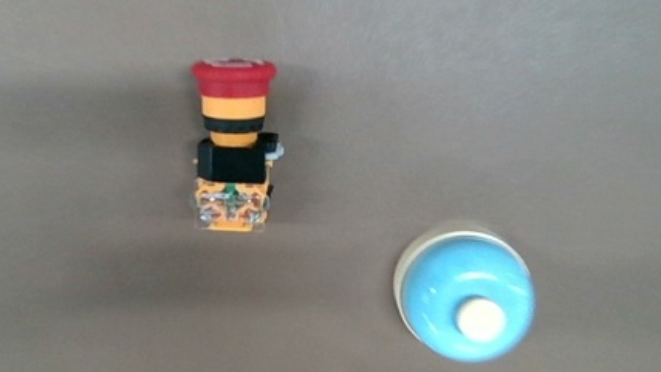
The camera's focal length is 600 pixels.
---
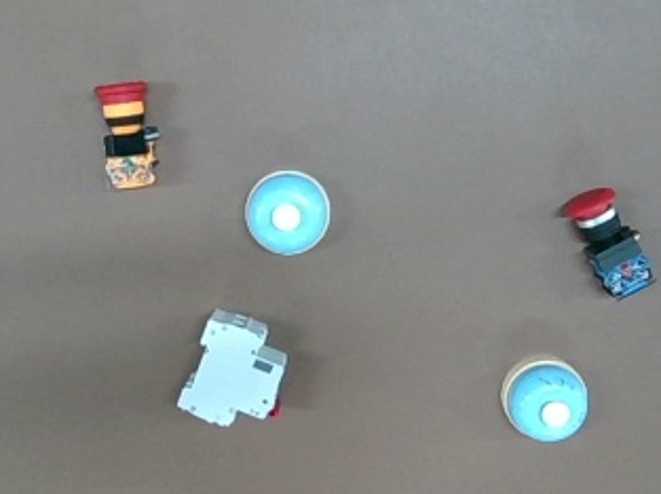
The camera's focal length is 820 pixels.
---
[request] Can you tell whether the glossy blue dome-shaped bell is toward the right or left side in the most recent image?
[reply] right
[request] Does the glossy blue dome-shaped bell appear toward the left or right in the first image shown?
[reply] right
